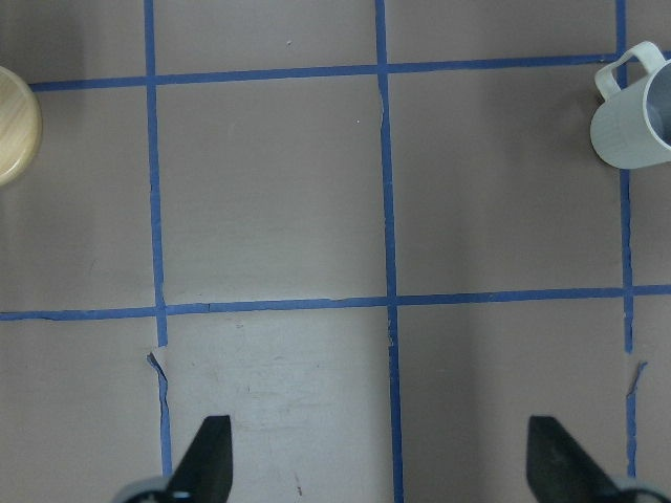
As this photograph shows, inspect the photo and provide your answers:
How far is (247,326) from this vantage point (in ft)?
1.644

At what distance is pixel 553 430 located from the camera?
0.437ft

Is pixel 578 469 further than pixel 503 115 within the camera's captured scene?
No

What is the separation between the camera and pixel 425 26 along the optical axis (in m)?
0.492

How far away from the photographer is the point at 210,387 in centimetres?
50.3

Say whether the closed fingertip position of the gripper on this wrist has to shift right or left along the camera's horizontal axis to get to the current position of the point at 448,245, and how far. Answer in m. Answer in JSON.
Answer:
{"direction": "right", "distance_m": 0.099}

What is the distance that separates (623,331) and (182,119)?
49.8 cm

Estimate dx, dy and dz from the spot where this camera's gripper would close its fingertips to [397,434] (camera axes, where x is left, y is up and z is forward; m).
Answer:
(-0.049, -0.128, 0.338)

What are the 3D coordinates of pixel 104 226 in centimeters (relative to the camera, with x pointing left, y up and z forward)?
(24.2, 2.8, 50.3)

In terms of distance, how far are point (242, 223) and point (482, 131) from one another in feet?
0.859

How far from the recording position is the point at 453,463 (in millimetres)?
498

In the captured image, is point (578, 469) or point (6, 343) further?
point (6, 343)

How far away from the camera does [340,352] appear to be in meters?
0.499

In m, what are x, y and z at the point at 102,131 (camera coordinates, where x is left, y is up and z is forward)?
(0.244, 0.126, 0.502)

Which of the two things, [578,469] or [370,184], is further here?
[370,184]

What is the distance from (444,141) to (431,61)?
3.25 inches

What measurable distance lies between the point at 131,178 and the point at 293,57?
0.681ft

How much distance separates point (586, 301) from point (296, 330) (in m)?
0.296

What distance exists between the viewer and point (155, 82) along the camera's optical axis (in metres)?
0.499

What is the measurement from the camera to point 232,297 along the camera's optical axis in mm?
501

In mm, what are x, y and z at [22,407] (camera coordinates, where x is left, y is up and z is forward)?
(331, -161, 508)

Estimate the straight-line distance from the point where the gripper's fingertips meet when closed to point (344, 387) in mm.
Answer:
349

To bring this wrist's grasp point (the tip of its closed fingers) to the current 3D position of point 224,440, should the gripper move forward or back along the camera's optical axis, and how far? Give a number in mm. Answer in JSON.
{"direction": "back", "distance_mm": 23}

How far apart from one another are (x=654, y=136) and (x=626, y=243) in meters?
0.130

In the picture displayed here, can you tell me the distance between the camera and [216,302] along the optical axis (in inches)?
19.75
